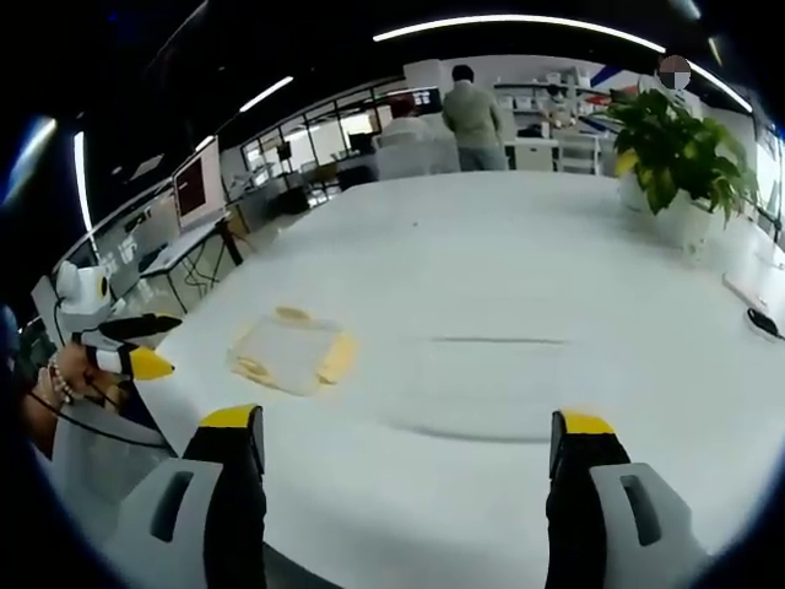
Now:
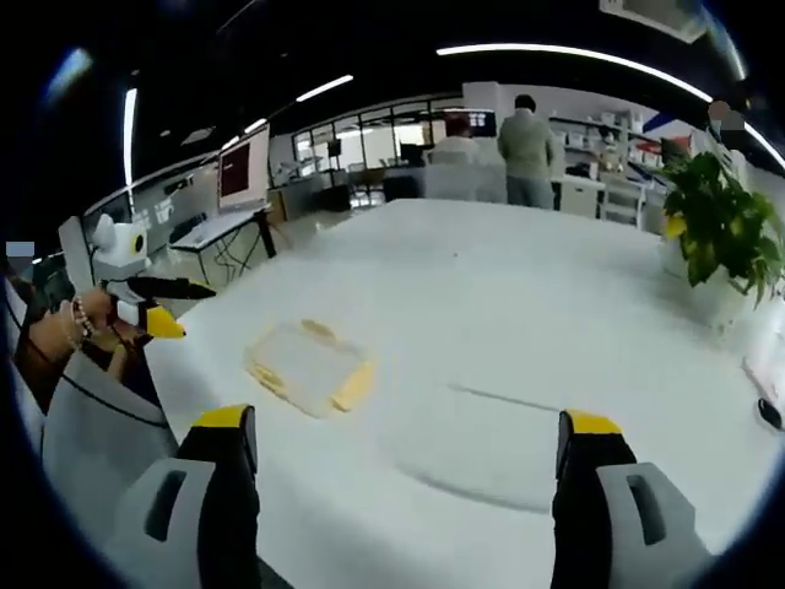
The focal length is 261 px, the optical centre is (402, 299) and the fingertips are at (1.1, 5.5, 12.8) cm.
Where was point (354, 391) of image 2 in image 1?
[338, 364]
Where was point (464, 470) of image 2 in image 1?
[457, 415]
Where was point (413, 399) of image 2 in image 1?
[395, 358]
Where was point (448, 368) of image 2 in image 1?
[425, 324]
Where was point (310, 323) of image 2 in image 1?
[285, 310]
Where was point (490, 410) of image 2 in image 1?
[473, 353]
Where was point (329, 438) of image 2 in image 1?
[320, 413]
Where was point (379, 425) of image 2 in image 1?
[366, 389]
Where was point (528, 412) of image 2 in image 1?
[513, 348]
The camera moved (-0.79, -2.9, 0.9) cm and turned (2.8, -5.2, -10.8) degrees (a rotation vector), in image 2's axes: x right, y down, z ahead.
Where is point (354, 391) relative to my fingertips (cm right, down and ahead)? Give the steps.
Match in image 1: (338, 364)
Lens distortion: too large to triangulate
Estimated depth ≈ 27.3 cm
Right of the camera ≈ -5.3 cm
Down from the camera ≈ 10.2 cm
From the fingertips = (right, down, depth) - fingertips = (-5.3, 10.2, 27.3) - (1.1, 5.5, 12.8) = (-6.4, 4.7, 14.5) cm
Is that point where the fingertips would close? no
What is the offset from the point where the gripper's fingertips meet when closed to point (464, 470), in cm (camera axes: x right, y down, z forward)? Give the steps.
Match in image 1: (457, 415)
Lens distortion: too large to triangulate
Estimated depth ≈ 18.4 cm
Right of the camera ≈ 5.3 cm
Down from the camera ≈ 14.6 cm
From the fingertips = (right, down, depth) - fingertips = (5.3, 14.6, 18.4) - (1.1, 5.5, 12.8) = (4.2, 9.1, 5.6) cm
Is that point where the fingertips would close? no
